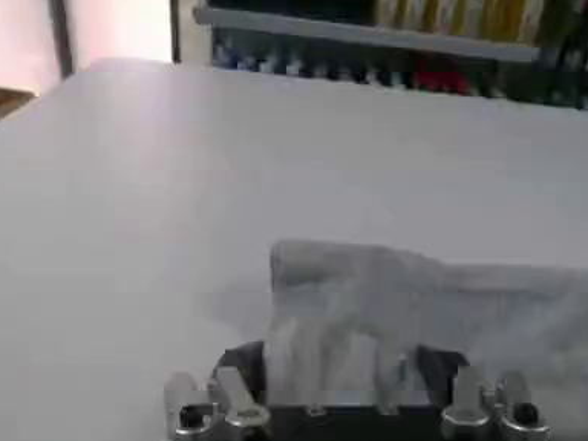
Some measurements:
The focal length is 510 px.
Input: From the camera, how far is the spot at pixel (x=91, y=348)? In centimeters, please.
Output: 23 cm
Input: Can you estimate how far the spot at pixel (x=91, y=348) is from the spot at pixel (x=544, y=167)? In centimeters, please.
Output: 40 cm
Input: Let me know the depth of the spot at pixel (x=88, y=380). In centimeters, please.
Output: 21 cm
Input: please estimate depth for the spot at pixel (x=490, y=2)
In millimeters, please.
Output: 1251 mm
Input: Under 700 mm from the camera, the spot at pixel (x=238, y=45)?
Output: no
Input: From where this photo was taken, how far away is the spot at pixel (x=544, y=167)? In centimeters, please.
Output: 45 cm
